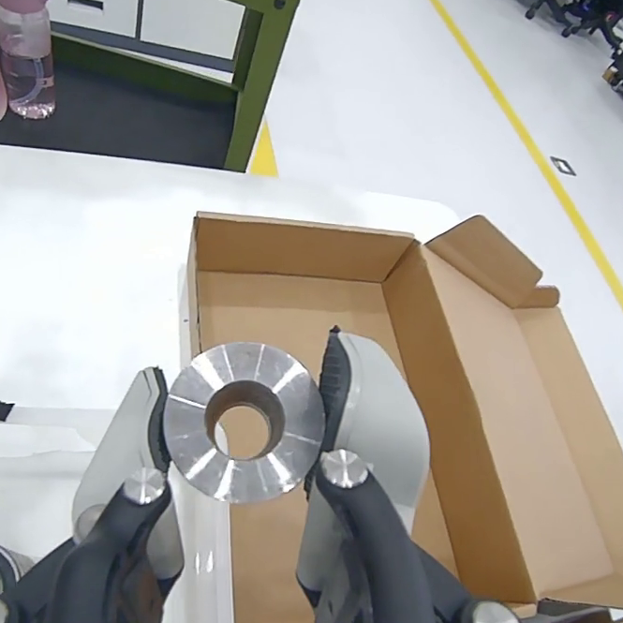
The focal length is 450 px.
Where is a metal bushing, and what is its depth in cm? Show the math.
Pixel: (260, 377)
Edges: (244, 342), (244, 502)
Size in pixels = 502 - 342 = 160 px
Real size: about 4.0 cm
Distance from the camera = focal length * real size / size in pixels = 450 * 4.0 / 160 = 11.2 cm
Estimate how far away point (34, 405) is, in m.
0.339
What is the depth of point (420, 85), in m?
2.009
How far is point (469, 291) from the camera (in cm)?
45.4
